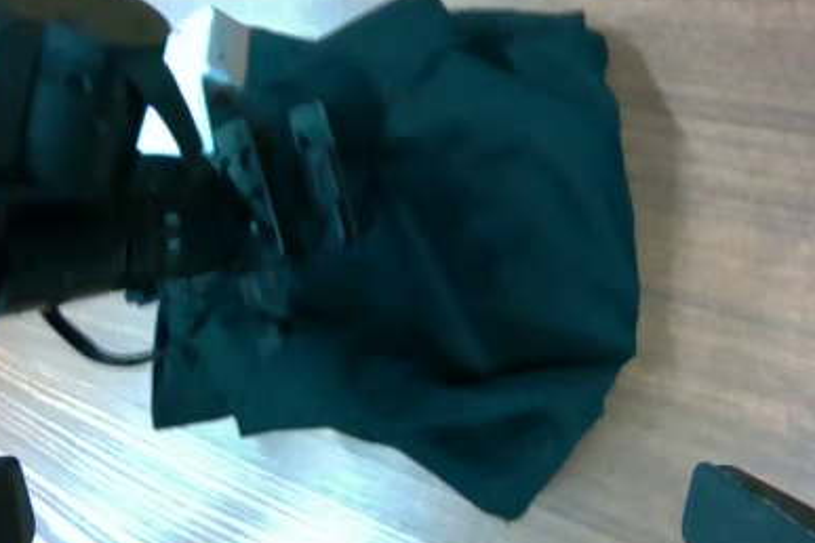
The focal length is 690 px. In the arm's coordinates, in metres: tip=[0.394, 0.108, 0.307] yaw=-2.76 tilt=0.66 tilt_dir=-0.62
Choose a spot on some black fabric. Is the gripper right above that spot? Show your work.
Black fabric: pixel (436, 339)
Where the gripper would land: (587, 368)
Gap right in the picture ≈ -0.081 m
Gap up in the picture ≈ 0.014 m
Picture right, in the arm's axes = (cos(yaw), sin(yaw)) = (cos(-2.76), sin(-2.76)) = (-0.928, -0.372)
Picture up, in the arm's axes = (-sin(yaw), cos(yaw)) = (0.372, -0.928)
Move = gap right × picture right + gap up × picture up = -0.081 × (-0.928, -0.372) + 0.014 × (0.372, -0.928) = (0.080, 0.017) m
Target = tip + move = (0.394, 0.108) + (0.080, 0.017) = (0.474, 0.125) m
Distance to move = √(0.080² + 0.017²) = 0.082 m
Lined up (within 0.02 m)? 0.082 ≥ 0.02, so no
